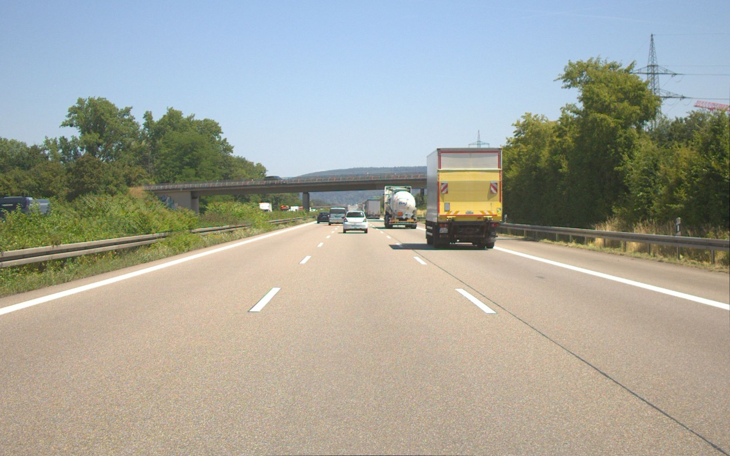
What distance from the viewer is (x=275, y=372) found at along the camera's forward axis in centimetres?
1207

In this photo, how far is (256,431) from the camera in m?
9.06

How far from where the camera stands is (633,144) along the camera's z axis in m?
64.0

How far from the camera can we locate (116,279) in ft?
88.4

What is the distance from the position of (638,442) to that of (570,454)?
68cm

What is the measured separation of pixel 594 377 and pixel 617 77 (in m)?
56.5

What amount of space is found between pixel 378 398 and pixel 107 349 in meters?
4.60

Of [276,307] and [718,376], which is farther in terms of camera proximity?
[276,307]

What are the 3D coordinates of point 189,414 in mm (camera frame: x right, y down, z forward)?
(-1280, 1406, 9663)

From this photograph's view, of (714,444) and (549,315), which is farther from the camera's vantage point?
(549,315)

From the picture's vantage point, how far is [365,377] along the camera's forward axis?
39.0 feet

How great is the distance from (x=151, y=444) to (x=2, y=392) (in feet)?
9.15

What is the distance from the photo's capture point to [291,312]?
62.6 ft

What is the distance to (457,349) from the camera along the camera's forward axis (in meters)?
14.2

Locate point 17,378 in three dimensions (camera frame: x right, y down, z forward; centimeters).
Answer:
(-305, 136, 1151)

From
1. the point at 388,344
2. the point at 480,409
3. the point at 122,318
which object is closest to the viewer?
the point at 480,409

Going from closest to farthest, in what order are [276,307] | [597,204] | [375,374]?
[375,374], [276,307], [597,204]

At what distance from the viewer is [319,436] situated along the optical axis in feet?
28.5

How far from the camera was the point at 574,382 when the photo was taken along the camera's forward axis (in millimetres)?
11566

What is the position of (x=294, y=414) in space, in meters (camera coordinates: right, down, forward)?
(-0.51, 1.41, 9.68)

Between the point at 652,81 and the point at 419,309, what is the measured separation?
48555 mm

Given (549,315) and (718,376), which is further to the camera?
(549,315)

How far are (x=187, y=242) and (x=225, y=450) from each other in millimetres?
37005
